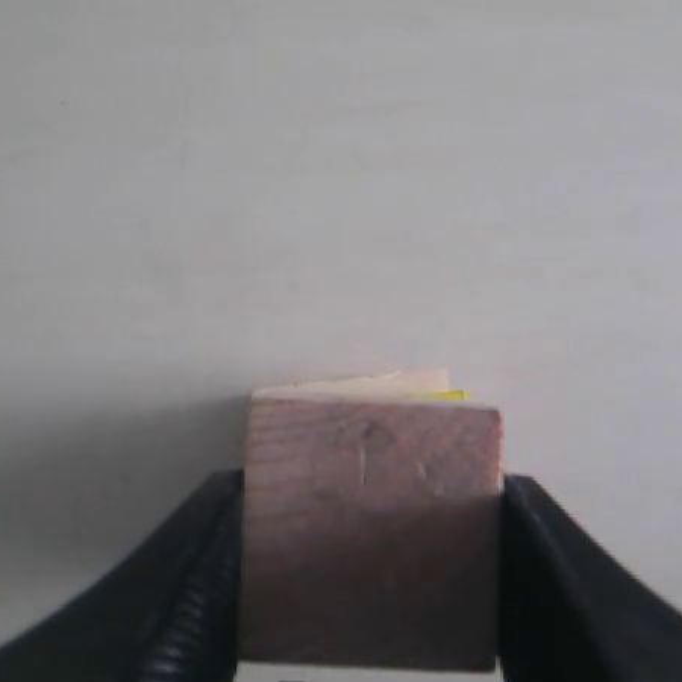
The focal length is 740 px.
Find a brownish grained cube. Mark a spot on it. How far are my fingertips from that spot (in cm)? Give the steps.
Where the fingertips would meet: pixel (380, 528), depth ≈ 12.0 cm
Brownish grained cube: pixel (317, 579), depth ≈ 8.4 cm
Ahead = object depth - fingertip depth = 8.4 - 12.0 = -3.6 cm
Right of the fingertips ≈ -0.8 cm
Down from the fingertips ≈ -0.4 cm
Distance = √(ahead² + right² + down²) = √((-3.6)² + (-0.8)² + (-0.4)²) = 3.7 cm
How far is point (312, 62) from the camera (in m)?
0.38
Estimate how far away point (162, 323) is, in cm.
36.1
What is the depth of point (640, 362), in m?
0.38
